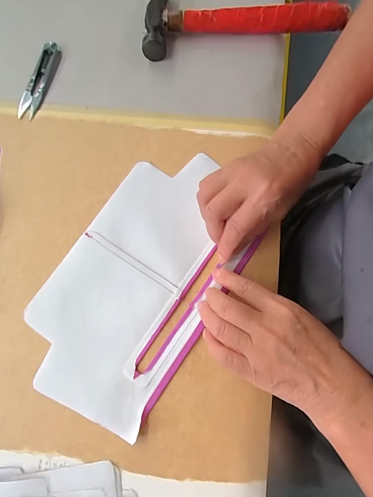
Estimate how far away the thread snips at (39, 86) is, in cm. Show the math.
Edge pixels: (54, 42), (21, 119)
Physical span ≈ 10.4 cm
Span in pixels = √((54 − 21)² + (119 − 42)²) = 84 px
Focal length ≈ 280 px
Distance from the camera = focal length × physical span / span in pixels = 280 × 10.4 / 84 = 34.7 cm
